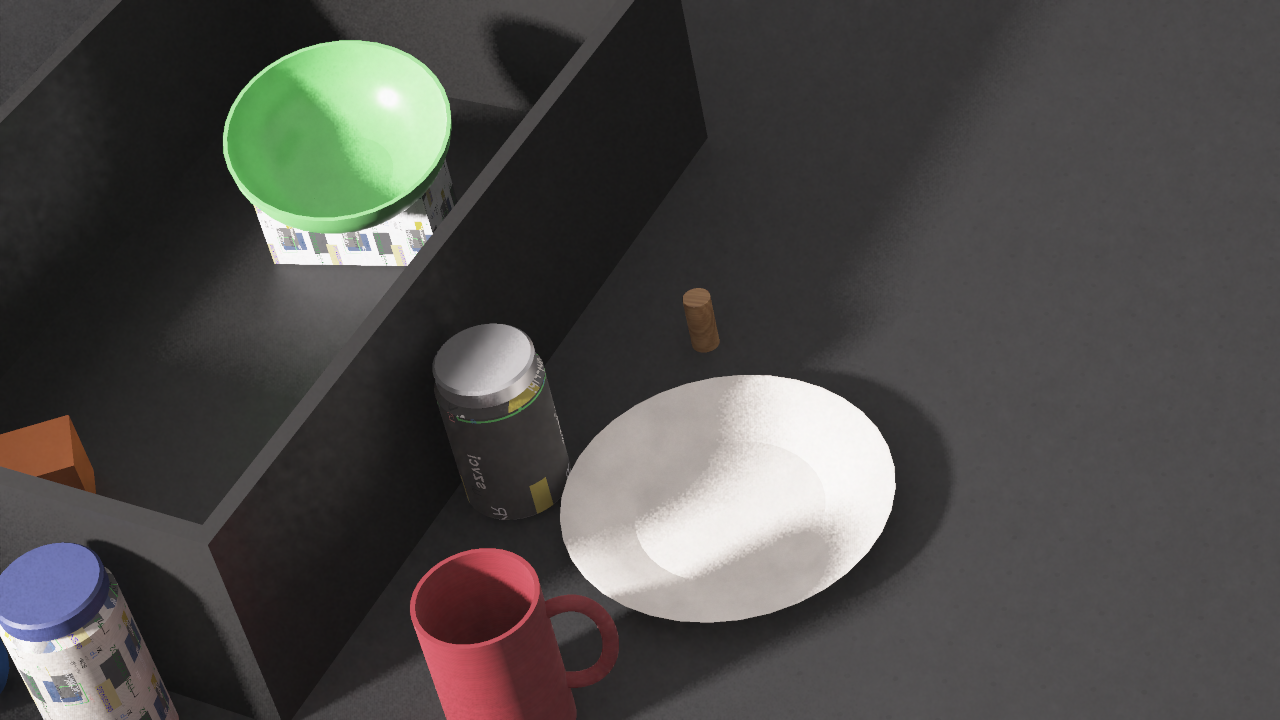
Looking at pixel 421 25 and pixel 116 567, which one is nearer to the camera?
pixel 116 567

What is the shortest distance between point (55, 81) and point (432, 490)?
44.4 centimetres

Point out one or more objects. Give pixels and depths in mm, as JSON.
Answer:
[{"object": "jar", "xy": [501, 421], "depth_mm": 1630}, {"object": "cylinder", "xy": [701, 320], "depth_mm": 1763}]

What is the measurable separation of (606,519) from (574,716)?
0.156 metres

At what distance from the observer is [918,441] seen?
1.687 metres

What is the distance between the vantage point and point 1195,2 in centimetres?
197.6

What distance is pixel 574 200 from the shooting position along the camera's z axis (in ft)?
5.876

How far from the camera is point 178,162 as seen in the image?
6.635ft

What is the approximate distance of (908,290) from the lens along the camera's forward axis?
5.888 feet

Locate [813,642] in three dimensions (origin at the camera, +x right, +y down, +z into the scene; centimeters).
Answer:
(10.6, 17.3, 157.8)

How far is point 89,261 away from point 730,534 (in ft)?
1.943

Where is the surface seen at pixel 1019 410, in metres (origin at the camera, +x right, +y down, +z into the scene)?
(0.249, 0.033, 1.692)

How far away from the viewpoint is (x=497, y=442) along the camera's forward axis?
1.641 m

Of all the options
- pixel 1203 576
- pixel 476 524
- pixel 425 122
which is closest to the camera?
pixel 1203 576

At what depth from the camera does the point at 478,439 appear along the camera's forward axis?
1.641m

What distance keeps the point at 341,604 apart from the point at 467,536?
10.7 cm

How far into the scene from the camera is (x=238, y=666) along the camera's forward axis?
1.572 m

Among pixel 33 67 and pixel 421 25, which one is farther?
pixel 33 67
